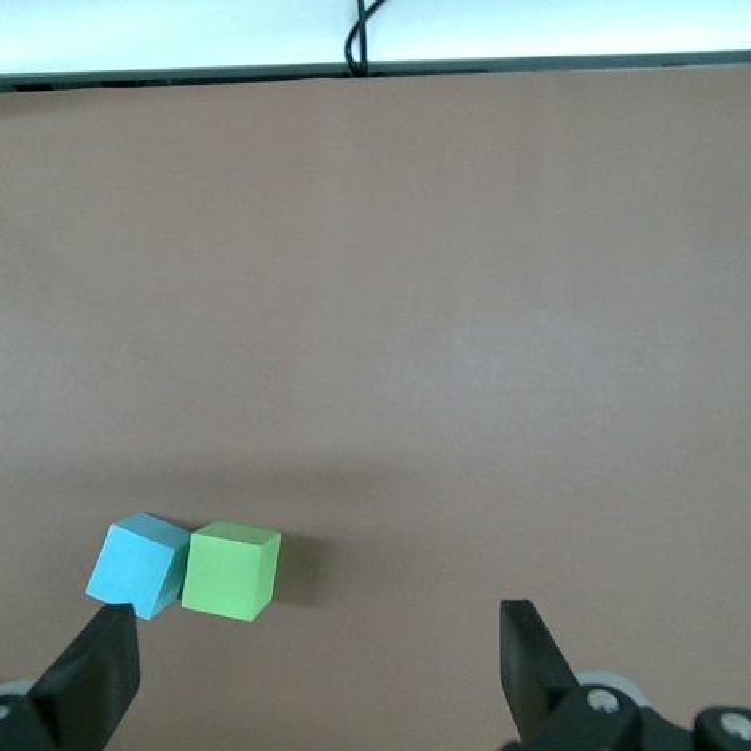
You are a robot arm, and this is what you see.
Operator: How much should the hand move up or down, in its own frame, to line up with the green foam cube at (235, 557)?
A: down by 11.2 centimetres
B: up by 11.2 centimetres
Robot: A
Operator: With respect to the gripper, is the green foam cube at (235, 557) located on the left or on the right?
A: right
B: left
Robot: B
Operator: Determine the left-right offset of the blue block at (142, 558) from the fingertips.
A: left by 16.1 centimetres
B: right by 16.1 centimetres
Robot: A
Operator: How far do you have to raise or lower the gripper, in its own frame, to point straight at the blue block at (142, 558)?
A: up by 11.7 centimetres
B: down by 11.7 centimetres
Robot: B
